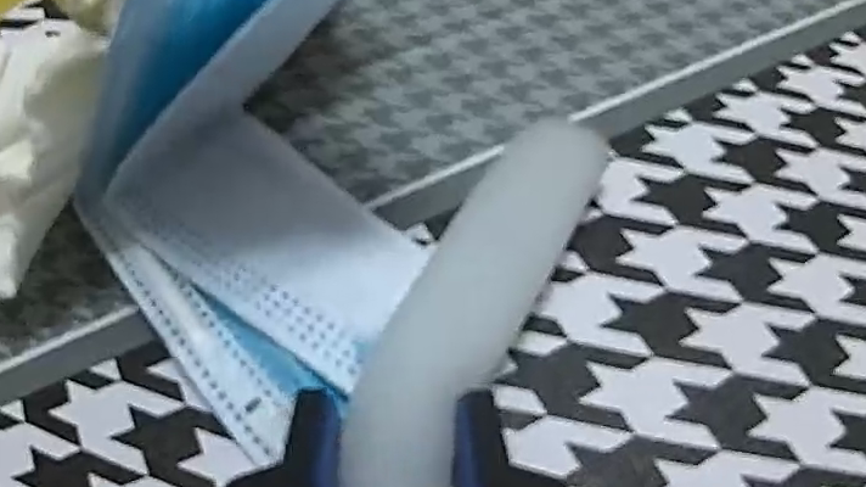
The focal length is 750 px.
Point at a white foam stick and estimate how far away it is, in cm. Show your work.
Pixel: (449, 340)
Edges: (384, 330), (492, 379)
Span in the image = sqrt((492 - 384)^2 + (379 - 330)^2) = 119 px
Real span: about 2.1 cm
Depth = focal length * real span / span in the image = 750 * 2.1 / 119 = 13.2 cm
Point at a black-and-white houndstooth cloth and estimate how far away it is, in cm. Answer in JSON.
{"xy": [833, 279], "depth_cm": 14.3}
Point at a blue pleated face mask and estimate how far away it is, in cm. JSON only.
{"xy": [266, 279], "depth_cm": 15.3}
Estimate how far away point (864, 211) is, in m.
0.15
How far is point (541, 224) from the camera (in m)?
0.15
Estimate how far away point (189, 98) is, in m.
0.14
